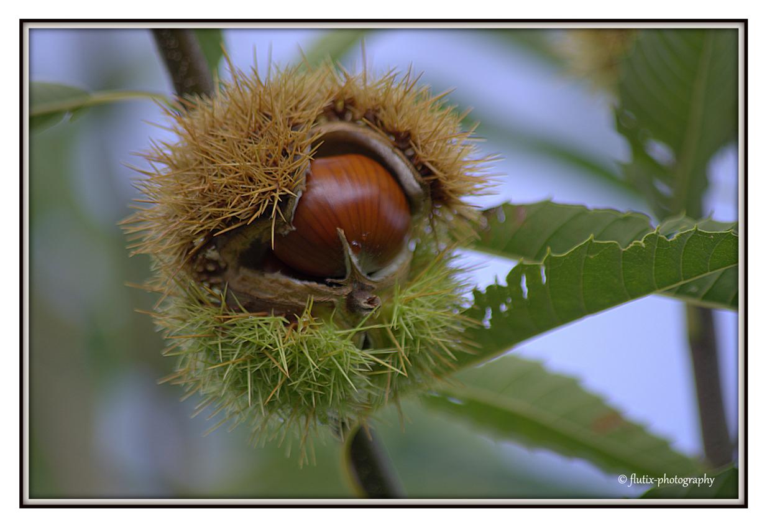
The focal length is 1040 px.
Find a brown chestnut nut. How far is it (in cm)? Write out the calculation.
Pixel: (347, 211)
Endpoints: (288, 265), (393, 177)
Apparent size = √((393 − 288)² + (265 − 177)²) = 137 px
Real size ≈ 2.8 cm
Distance = focal length × real size ÷ apparent size = 1040 × 2.8 ÷ 137 = 21.3 cm
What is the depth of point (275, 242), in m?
0.21
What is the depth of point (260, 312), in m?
0.21
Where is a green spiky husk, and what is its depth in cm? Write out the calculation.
Pixel: (258, 185)
Endpoints: (301, 452), (304, 68)
Apparent size = √((304 − 301)² + (452 − 68)²) = 384 px
Real size ≈ 7.7 cm
Distance = focal length × real size ÷ apparent size = 1040 × 7.7 ÷ 384 = 20.9 cm
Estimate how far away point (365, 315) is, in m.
0.21
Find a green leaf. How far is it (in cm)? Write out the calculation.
Pixel: (590, 283)
Endpoints: (468, 331), (737, 237)
Apparent size = √((737 − 468)² + (331 − 237)²) = 285 px
Real size ≈ 5.8 cm
Distance = focal length × real size ÷ apparent size = 1040 × 5.8 ÷ 285 = 21.2 cm
